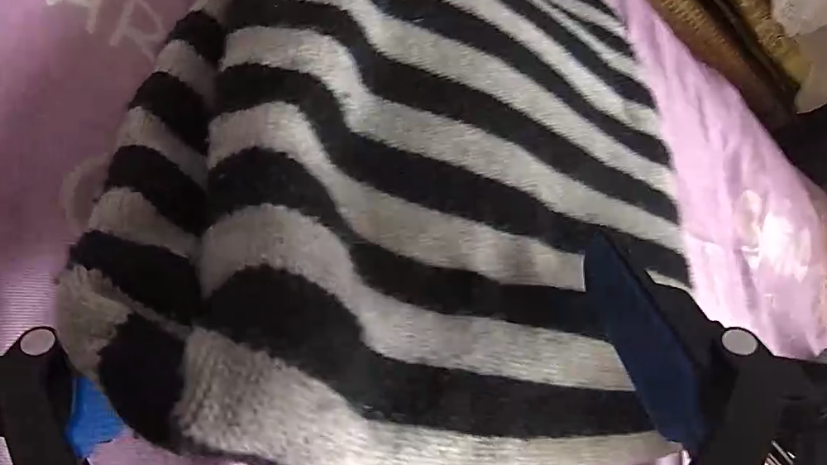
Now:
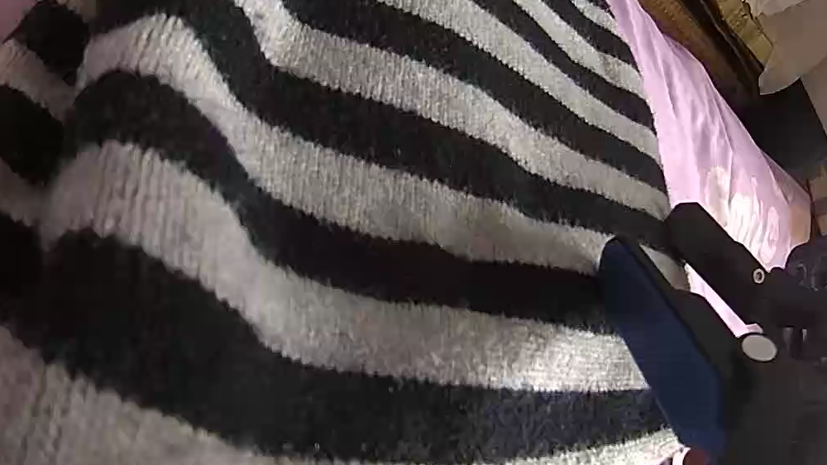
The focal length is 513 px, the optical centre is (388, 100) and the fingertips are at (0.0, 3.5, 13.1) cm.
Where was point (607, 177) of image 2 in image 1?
[624, 213]
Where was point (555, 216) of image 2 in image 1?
[575, 248]
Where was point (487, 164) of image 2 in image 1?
[521, 207]
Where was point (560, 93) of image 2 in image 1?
[584, 141]
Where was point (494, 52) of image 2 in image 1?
[528, 111]
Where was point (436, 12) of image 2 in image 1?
[481, 80]
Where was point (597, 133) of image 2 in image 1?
[616, 175]
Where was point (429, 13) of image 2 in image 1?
[475, 82]
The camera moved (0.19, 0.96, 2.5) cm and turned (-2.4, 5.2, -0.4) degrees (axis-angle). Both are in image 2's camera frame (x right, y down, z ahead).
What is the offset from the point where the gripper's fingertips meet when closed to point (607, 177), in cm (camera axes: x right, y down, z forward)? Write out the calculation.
Same point in image 1: (624, 213)
Lens distortion: too large to triangulate
Depth ~ 14.2 cm
Right of the camera ~ 6.5 cm
Down from the camera ~ 2.3 cm
Offset = (right, down, depth) - fingertips = (6.5, 2.3, 14.2) - (0.0, 3.5, 13.1) = (6.5, -1.2, 1.1) cm
Between the fingers? no
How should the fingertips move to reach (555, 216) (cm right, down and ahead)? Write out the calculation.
Same point in image 1: (575, 248)
Lens distortion: too large to triangulate
Depth ~ 11.8 cm
Right of the camera ~ 4.1 cm
Down from the camera ~ 2.8 cm
Offset = (right, down, depth) - fingertips = (4.1, 2.8, 11.8) - (0.0, 3.5, 13.1) = (4.1, -0.7, -1.3) cm
Between the fingers? maybe
